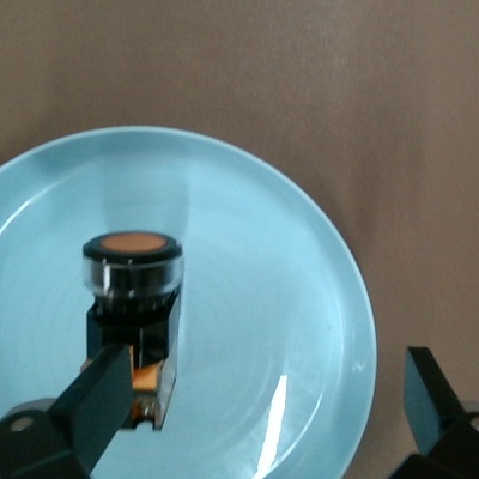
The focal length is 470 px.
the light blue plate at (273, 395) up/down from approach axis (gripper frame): 1.1in down
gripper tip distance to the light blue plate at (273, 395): 1.7in
